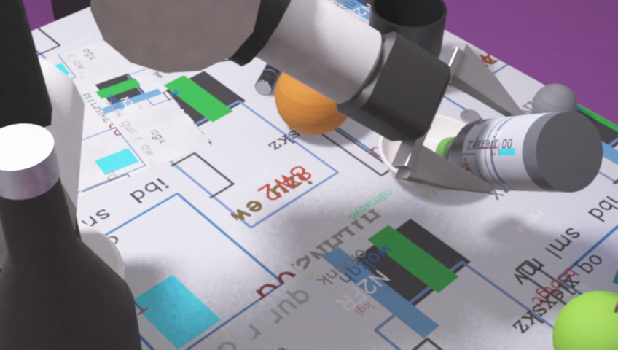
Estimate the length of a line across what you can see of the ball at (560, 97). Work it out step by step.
Actual size ≈ 4.0 cm
Edge pixels: (533, 99), (576, 97)
Apparent size = √((576 − 533)² + (99 − 97)²) = 43 px
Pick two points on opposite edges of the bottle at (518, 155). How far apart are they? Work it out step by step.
Actual size ≈ 5.1 cm
Edge pixels: (518, 116), (518, 190)
Apparent size = 190 − 116 = 74 px
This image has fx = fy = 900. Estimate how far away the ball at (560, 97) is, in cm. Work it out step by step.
Depth = focal length × actual size / apparent size = 900 × 4.0 / 43 = 83.7 cm
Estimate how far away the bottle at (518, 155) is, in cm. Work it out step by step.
Depth = focal length × actual size / apparent size = 900 × 5.1 / 74 = 62.0 cm
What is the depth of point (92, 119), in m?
0.867
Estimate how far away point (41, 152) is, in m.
0.381
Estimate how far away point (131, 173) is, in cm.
81.3
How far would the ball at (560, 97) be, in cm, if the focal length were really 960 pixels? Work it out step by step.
Depth = focal length × actual size / apparent size = 960 × 4.0 / 43 = 89.3 cm
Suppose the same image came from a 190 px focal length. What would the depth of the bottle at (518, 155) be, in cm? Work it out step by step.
Depth = focal length × actual size / apparent size = 190 × 5.1 / 74 = 13.1 cm
